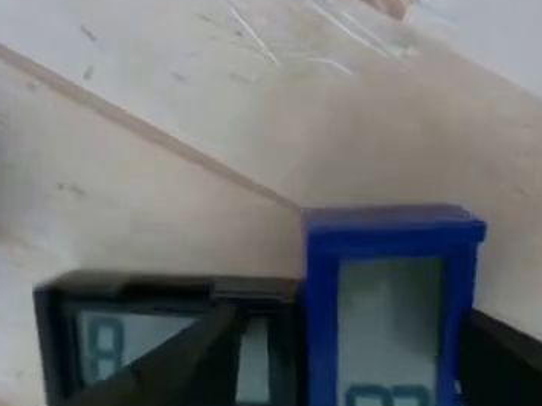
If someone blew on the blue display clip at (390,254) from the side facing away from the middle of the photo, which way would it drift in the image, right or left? left
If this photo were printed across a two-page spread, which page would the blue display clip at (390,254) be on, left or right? right
